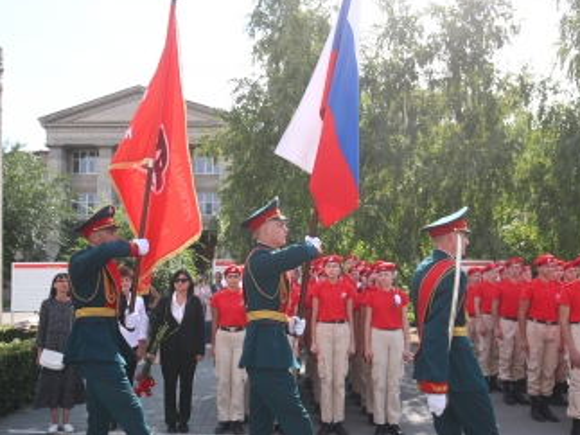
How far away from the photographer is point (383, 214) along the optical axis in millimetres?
16964

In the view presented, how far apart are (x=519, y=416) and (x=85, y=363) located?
6.90m

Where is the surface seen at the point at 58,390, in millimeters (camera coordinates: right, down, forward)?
(-2798, 2091, 7940)

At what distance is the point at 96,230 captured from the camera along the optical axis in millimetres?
5248

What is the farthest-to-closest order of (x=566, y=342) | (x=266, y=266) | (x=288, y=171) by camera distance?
(x=288, y=171), (x=566, y=342), (x=266, y=266)

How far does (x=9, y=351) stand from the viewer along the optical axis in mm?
9235

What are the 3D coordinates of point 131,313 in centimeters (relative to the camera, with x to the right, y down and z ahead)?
(-129, 79, 544)

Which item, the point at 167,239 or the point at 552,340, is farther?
the point at 552,340

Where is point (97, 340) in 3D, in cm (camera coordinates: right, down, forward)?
(-140, 90, 484)

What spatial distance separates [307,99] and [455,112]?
13269mm

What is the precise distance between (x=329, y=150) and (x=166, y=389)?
4.41 metres

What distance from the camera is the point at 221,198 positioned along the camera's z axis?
18266 millimetres

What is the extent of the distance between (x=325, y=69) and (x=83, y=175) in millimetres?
54498

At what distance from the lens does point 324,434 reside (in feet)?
26.5

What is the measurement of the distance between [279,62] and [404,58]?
10.5 ft

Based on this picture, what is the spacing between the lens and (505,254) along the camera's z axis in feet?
57.3

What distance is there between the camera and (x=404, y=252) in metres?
17.3

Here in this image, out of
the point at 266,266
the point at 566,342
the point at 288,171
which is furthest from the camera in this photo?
the point at 288,171

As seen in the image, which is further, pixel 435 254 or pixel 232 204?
pixel 232 204

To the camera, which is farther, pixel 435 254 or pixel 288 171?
pixel 288 171

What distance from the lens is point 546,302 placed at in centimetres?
961

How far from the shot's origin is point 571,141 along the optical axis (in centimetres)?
1665

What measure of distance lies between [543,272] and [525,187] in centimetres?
871
